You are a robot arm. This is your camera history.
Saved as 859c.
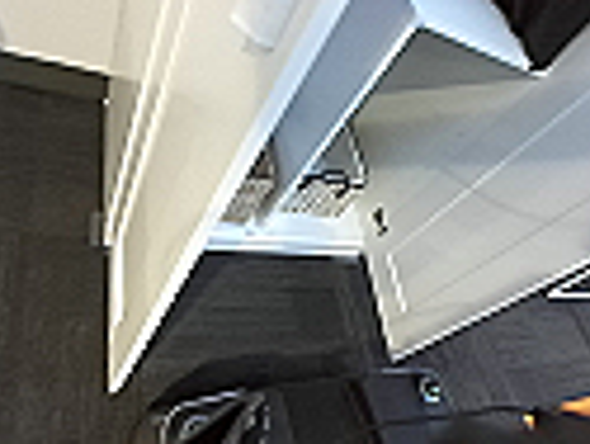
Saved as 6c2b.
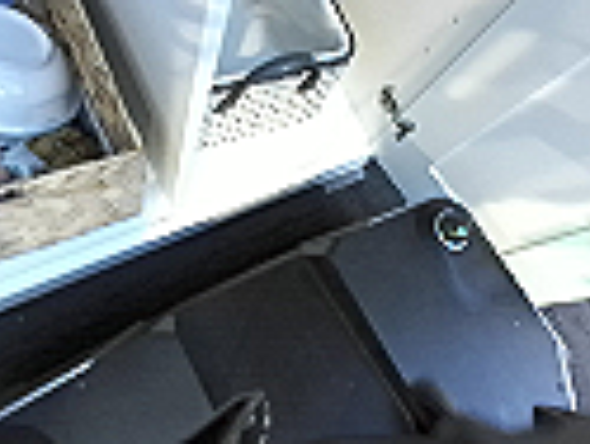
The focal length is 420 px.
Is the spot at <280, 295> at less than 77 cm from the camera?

yes

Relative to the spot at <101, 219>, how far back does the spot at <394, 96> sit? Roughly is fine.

It's 16 cm deeper.

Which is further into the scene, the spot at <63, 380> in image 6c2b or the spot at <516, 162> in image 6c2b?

The farther one is the spot at <516, 162> in image 6c2b.

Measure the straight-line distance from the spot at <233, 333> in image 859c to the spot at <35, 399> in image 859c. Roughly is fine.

~45 cm

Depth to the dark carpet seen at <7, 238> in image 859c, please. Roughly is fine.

The depth is 102 cm.

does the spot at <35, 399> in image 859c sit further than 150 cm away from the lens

no

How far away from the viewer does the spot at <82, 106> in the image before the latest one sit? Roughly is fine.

Its depth is about 132 cm.

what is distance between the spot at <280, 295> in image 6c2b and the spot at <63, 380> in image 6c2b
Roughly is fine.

roughly 24 cm

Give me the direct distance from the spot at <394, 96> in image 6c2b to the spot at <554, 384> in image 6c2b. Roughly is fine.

About 50 cm.

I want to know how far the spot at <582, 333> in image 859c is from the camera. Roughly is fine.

175 cm, roughly.

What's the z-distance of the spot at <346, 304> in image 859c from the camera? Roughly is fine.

It's roughly 133 cm from the lens.

